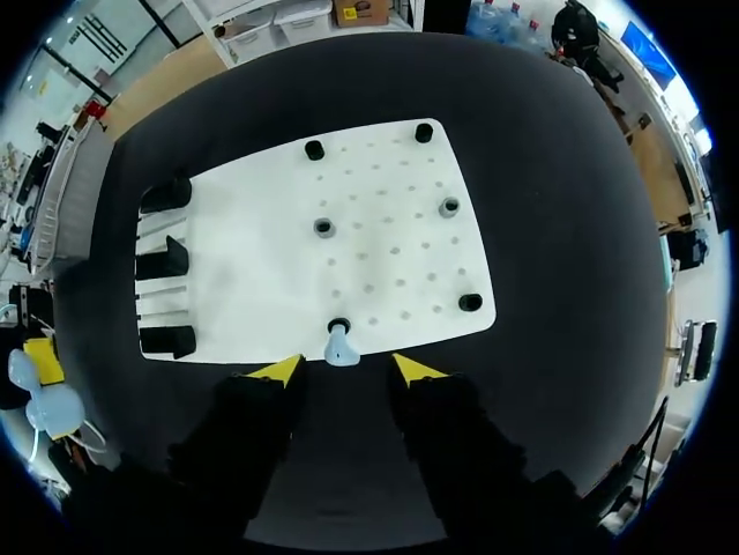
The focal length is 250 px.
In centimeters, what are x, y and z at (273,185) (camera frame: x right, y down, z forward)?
(-6.0, -6.1, 16.3)

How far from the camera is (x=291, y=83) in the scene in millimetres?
184

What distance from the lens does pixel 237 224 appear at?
0.161 metres

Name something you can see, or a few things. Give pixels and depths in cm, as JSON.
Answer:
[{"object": "small light blue earbud", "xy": [337, 345], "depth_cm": 11.5}, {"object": "board", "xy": [382, 265], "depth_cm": 14.9}]

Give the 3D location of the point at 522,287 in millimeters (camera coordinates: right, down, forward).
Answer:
(117, 12, 143)

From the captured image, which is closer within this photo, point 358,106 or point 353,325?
point 353,325

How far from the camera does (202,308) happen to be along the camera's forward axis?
156 millimetres

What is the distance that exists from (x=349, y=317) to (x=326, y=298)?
18 mm

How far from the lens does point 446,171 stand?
0.152 m

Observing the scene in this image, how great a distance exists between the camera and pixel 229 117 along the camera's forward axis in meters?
0.187

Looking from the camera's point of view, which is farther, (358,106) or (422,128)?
(358,106)

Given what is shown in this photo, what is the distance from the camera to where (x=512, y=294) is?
0.143 meters

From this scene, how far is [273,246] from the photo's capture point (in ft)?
0.514

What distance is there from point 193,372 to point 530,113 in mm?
390

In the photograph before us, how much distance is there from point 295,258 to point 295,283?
0.054ft

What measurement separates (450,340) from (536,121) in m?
0.223

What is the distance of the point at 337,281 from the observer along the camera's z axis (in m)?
0.150
